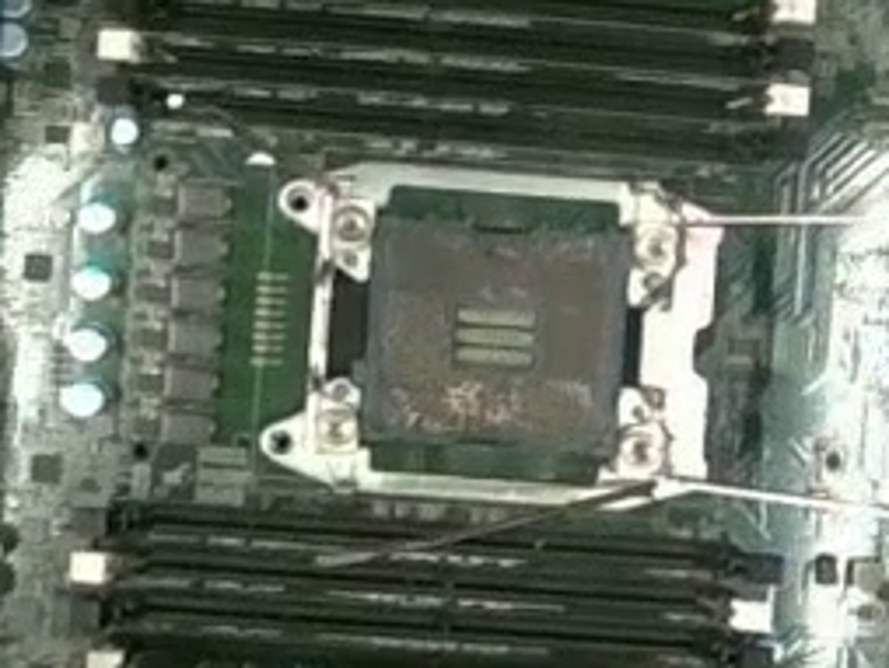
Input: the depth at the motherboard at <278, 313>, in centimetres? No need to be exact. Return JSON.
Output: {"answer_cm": 32}
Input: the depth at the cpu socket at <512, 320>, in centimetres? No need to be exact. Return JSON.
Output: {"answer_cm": 32}
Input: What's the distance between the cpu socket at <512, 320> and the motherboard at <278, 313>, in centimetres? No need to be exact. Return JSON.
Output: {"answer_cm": 5}
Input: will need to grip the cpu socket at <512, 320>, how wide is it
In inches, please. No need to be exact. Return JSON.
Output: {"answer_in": 3}
